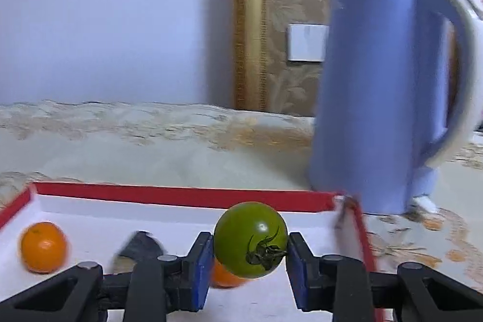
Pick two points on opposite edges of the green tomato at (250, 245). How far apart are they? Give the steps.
True size ~ 3.0 cm
Edges: (250, 201), (250, 278)
Apparent size = 278 - 201 = 77 px
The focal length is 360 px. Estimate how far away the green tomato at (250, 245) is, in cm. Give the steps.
Depth = focal length * true size / apparent size = 360 * 3.0 / 77 = 14.0 cm
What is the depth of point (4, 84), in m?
0.942
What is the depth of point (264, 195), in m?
0.320
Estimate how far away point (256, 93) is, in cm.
88.1
